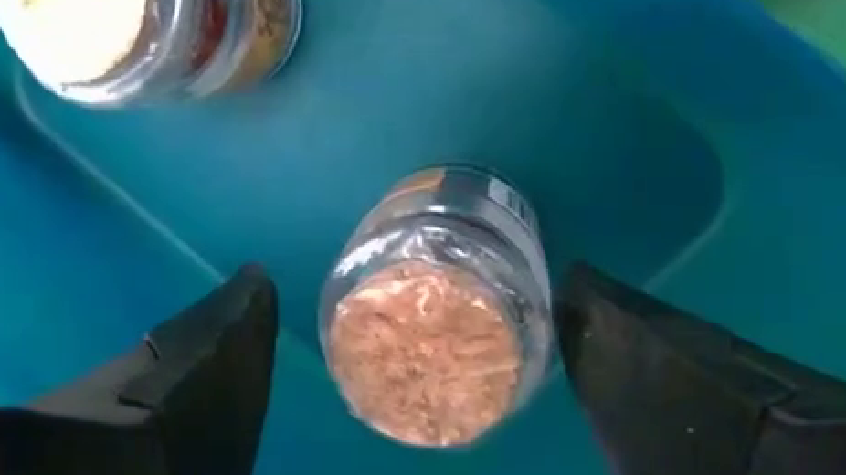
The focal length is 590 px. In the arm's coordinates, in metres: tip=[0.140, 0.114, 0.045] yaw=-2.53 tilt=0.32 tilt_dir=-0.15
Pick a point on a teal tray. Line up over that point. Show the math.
Teal tray: pixel (592, 94)
Going straight down, the gripper lands at: (414, 295)
Error right in the image ≈ 0.034 m
Error up in the image ≈ 0.037 m
Image right, in the arm's axes = (cos(yaw), sin(yaw)) = (cos(-2.53), sin(-2.53)) = (-0.819, -0.574)
Image up, in the arm's axes = (-sin(yaw), cos(yaw)) = (0.574, -0.819)
Move = error right × image right + error up × image up = 0.034 × (-0.819, -0.574) + 0.037 × (0.574, -0.819) = (-0.007, -0.050) m
New position = tip + move = (0.140, 0.114) + (-0.007, -0.050) = (0.133, 0.064) m
Distance to move = √((-0.007)² + (-0.050)²) = 0.050 m
Lined up before moving (within 0.02 m)? 0.050 ≥ 0.02, so no
